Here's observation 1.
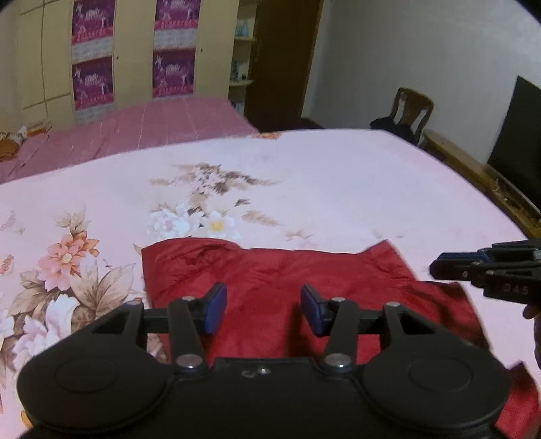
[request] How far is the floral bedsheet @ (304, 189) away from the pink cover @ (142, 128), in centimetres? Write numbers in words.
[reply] One hundred fourteen centimetres
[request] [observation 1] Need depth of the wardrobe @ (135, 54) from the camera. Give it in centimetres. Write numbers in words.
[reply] One hundred forty-three centimetres
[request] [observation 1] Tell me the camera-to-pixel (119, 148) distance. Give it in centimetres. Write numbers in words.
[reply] Ninety-three centimetres
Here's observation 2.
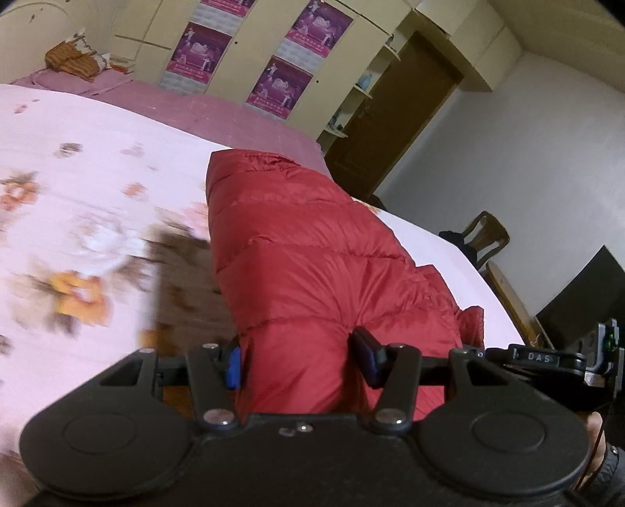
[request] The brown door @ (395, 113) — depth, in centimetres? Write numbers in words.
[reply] Two hundred sixty-one centimetres
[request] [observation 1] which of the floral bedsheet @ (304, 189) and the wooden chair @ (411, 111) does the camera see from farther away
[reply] The wooden chair
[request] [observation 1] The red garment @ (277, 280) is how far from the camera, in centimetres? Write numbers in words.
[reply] Eighteen centimetres
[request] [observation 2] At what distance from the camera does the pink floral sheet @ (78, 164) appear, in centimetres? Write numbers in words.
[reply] Twenty-six centimetres
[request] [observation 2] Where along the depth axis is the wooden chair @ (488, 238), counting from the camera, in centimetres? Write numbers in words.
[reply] One hundred ninety-six centimetres
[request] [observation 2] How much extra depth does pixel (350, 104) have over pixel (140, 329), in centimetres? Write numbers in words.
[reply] Two hundred twenty-eight centimetres
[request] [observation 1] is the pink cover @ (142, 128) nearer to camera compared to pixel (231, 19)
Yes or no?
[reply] Yes
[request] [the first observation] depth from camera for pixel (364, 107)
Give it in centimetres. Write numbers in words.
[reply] Two hundred fourteen centimetres
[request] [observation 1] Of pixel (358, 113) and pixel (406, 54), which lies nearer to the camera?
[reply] Pixel (406, 54)
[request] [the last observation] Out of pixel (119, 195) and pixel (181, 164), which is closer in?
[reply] Pixel (119, 195)
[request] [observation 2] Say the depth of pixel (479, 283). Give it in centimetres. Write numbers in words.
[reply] Seventy-seven centimetres
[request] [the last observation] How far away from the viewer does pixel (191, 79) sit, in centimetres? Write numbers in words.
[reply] One hundred seventy-four centimetres
